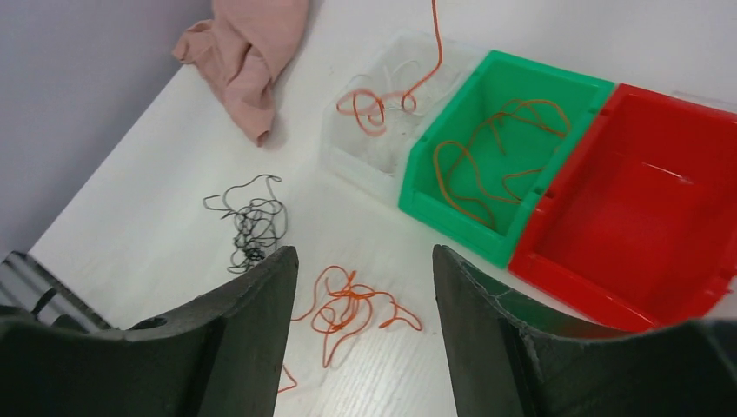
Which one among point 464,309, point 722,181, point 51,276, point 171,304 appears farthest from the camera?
point 51,276

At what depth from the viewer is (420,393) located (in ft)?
1.07

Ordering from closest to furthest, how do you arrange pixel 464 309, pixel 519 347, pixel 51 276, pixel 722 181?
1. pixel 519 347
2. pixel 464 309
3. pixel 722 181
4. pixel 51 276

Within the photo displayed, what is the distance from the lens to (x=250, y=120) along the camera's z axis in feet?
1.63

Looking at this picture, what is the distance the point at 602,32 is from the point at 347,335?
0.46 meters

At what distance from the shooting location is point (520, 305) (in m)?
0.09

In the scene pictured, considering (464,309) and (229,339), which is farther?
(464,309)

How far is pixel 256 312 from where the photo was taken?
9.6 centimetres

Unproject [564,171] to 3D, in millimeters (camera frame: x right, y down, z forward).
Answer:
(156, -30, 295)

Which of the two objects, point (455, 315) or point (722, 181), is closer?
point (455, 315)

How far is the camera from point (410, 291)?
37.0 centimetres

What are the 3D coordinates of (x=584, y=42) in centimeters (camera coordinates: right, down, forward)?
(26.0, -20.0, 44.4)

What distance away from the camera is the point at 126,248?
20.73 inches

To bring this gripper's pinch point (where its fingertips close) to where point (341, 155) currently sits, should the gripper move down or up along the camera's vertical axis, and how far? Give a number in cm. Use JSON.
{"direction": "up", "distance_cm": 7.7}

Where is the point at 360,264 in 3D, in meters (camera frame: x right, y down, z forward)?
(-0.007, 0.058, 0.401)

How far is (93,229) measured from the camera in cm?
56.7

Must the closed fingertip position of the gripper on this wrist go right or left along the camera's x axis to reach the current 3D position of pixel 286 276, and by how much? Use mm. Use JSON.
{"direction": "left", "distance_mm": 26}

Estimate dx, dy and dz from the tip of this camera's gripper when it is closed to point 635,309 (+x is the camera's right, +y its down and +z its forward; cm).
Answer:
(19.4, 5.5, 11.7)

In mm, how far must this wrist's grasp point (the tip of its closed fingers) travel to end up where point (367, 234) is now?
266

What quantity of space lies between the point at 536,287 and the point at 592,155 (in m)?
0.12

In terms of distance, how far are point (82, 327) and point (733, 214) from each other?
676mm

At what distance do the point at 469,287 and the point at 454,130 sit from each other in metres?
0.30

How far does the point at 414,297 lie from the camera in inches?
14.45

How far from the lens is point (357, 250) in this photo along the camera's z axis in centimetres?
41.0

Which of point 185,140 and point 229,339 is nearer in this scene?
point 229,339

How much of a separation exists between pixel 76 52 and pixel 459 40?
602mm

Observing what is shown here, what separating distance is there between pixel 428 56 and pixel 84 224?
566 mm
